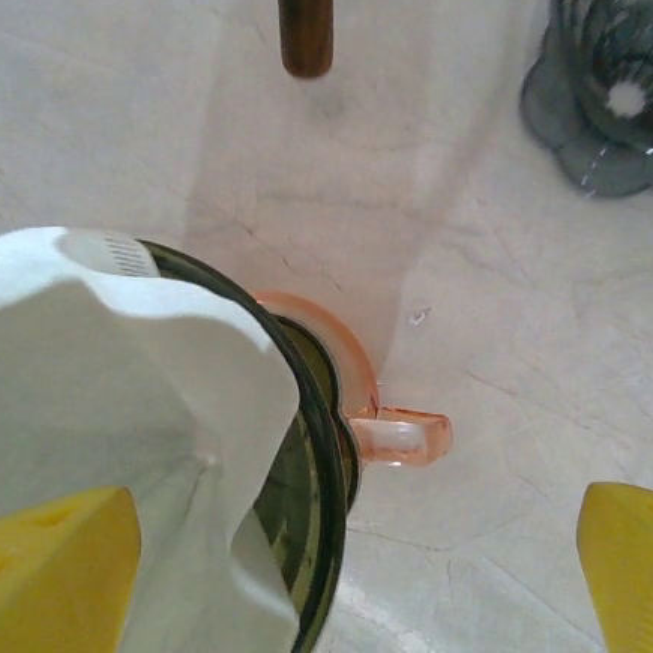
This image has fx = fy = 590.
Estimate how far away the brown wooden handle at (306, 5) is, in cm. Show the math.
True size ≈ 2.1 cm
Edge pixels: (279, 6), (333, 5)
Size in pixels = √((333 - 279)² + (6 - 5)²) = 54 px
Distance from the camera = focal length × true size / size in pixels = 590 × 2.1 / 54 = 22.9 cm
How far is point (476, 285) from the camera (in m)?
0.270
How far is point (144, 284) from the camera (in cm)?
11.5
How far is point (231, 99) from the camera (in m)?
0.287
